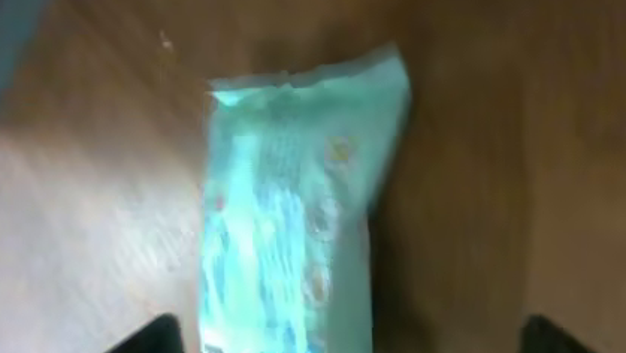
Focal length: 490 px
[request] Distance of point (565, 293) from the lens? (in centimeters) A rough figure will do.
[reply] Point (565, 293) sits about 14 centimeters away.
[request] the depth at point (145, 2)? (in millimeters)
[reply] 252 millimeters.
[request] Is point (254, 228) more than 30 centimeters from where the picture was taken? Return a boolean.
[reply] False
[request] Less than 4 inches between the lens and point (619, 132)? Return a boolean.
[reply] False
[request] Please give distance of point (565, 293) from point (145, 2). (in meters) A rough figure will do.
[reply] It's about 0.23 meters.
